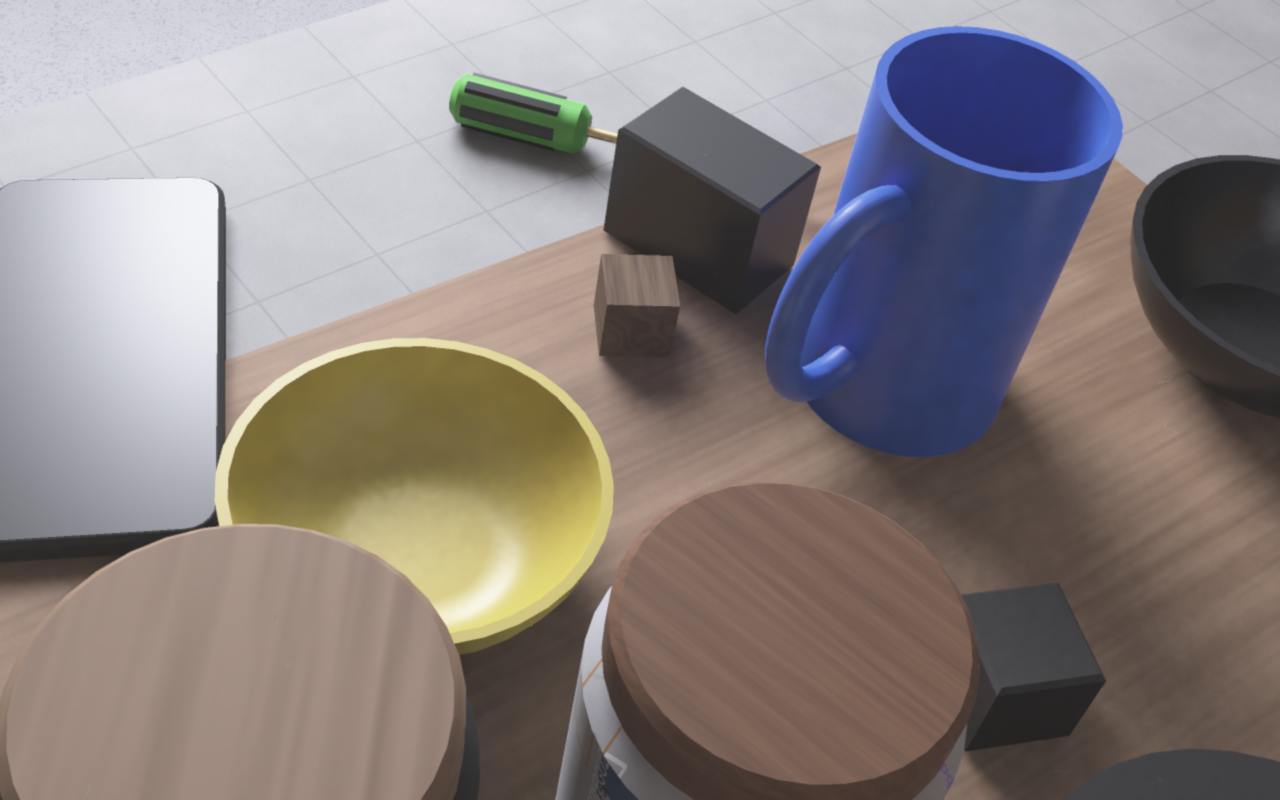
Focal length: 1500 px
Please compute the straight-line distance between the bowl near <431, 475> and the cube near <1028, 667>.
16.6 centimetres
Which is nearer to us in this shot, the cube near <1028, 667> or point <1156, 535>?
the cube near <1028, 667>
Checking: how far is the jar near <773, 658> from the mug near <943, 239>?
16.3 centimetres
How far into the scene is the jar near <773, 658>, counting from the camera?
26.0 centimetres
